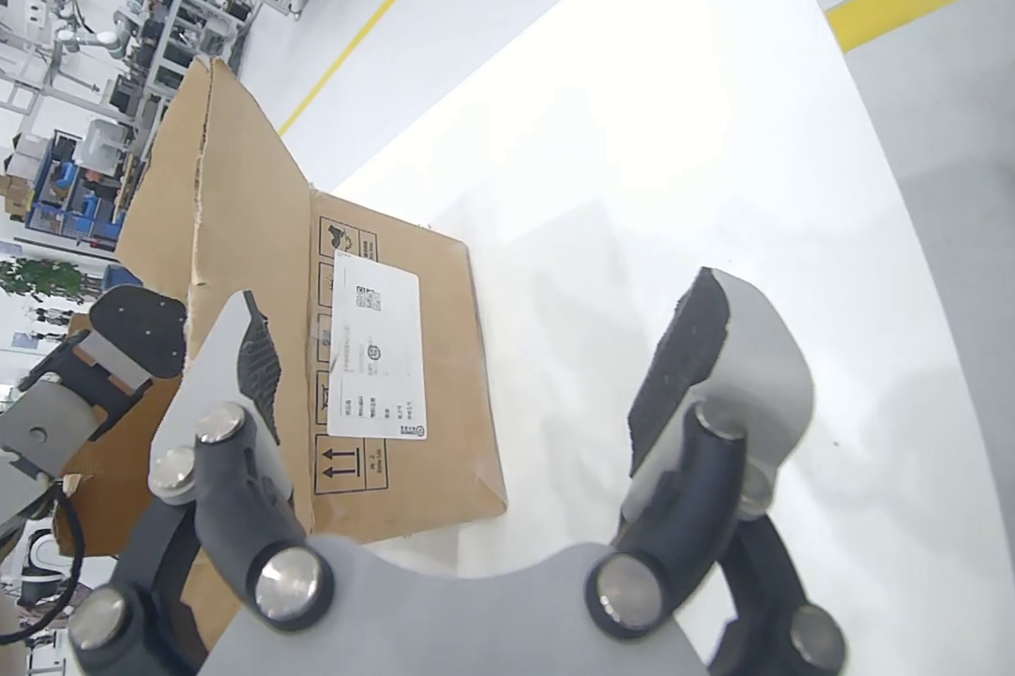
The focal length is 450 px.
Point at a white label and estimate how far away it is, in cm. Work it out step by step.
Pixel: (376, 360)
Edge pixels: (376, 437), (383, 264)
Apparent span = sqrt((383 - 376)^2 + (437 - 264)^2) = 173 px
True span ≈ 12.9 cm
Distance from the camera = focal length * true span / apparent span = 450 * 12.9 / 173 = 33.6 cm
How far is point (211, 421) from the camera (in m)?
0.08
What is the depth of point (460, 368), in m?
0.36
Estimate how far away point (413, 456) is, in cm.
30.3
